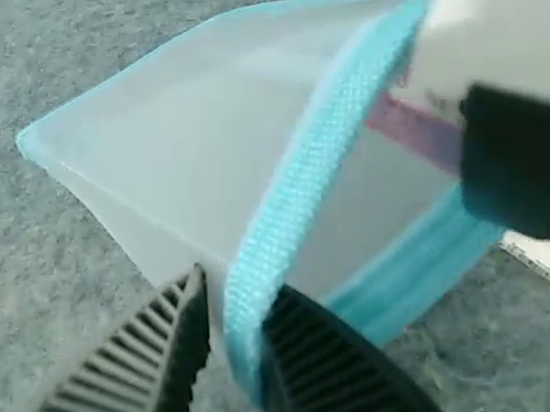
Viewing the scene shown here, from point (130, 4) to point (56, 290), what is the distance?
0.556ft

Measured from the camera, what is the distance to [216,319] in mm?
129

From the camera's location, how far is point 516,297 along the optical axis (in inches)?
7.62

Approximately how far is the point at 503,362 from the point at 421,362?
25 mm

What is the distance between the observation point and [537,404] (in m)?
0.180

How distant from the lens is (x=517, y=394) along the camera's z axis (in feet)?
0.597

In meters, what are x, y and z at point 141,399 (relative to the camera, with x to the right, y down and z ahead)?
(-0.020, 0.029, 0.087)

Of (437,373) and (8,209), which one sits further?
(8,209)

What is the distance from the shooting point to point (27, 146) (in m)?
0.267

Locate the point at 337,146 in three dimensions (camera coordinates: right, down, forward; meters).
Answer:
(0.011, -0.011, 0.104)

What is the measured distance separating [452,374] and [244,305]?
0.109 meters

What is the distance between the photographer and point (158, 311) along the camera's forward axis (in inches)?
4.35

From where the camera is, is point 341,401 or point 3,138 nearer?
point 341,401

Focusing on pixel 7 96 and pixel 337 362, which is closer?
pixel 337 362

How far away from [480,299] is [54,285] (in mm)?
163

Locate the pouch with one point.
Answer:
[166, 144]

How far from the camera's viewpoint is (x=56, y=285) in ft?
0.769

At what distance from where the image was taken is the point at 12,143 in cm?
27.5
